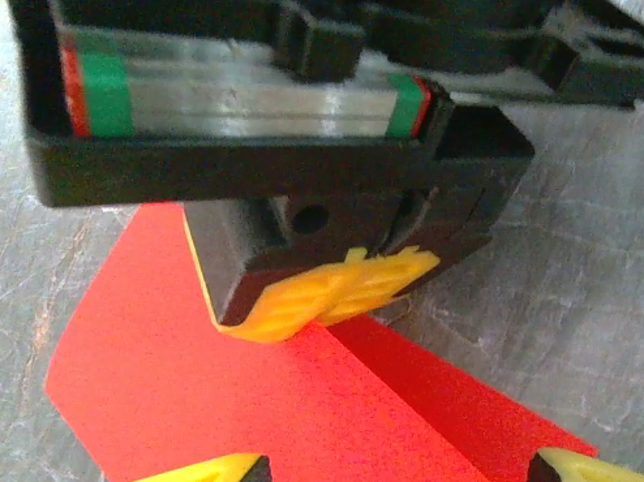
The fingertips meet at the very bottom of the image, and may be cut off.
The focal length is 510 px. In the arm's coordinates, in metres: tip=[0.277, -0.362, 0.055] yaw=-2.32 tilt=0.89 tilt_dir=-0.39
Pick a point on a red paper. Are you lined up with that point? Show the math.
Red paper: pixel (499, 435)
Spot straight below the gripper: (455, 477)
Gap right in the image ~ 0.012 m
Gap up in the image ~ 0.009 m
Image right, in the arm's axes = (cos(yaw), sin(yaw)) = (cos(-2.32), sin(-2.32)) = (-0.681, -0.732)
Image up, in the arm's axes = (-sin(yaw), cos(yaw)) = (0.732, -0.681)
Move = gap right * image right + gap up * image up = 0.012 * (-0.681, -0.732) + 0.009 * (0.732, -0.681) = (-0.002, -0.015) m
Target = tip + move = (0.277, -0.362) + (-0.002, -0.015) = (0.275, -0.377) m
Distance to move = sqrt((-0.002)**2 + (-0.015)**2) = 0.015 m
Lined up (within 0.02 m)? 0.015 < 0.02, so yes
